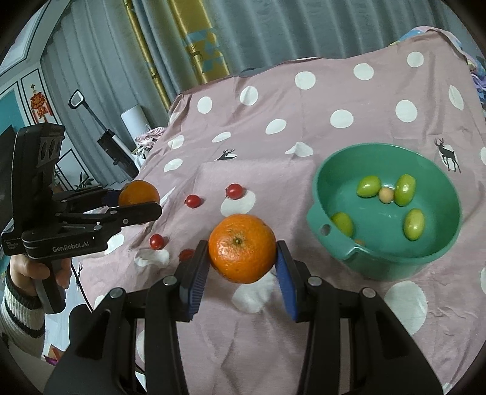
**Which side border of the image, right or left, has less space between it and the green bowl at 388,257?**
Right

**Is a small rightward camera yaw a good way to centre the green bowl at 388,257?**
Yes

